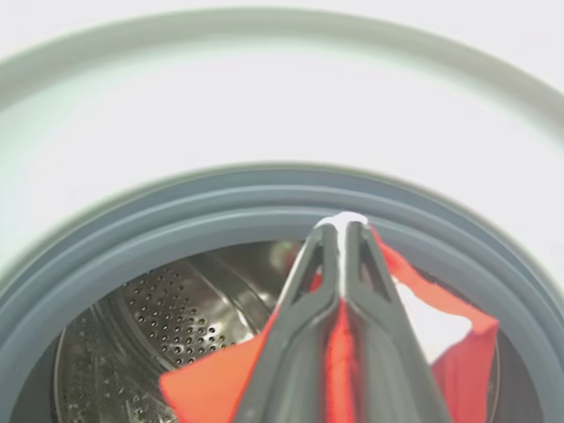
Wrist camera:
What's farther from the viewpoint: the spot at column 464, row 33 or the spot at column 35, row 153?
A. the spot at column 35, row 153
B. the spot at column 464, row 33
A
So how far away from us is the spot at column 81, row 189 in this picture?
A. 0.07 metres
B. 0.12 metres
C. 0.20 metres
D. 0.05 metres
C
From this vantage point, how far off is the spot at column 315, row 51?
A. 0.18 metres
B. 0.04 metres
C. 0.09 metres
A
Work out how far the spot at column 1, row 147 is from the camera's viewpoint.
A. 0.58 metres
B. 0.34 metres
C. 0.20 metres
C
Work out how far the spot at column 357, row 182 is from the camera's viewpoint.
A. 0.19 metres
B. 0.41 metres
A
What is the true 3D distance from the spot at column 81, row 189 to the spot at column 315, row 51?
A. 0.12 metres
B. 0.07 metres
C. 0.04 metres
A
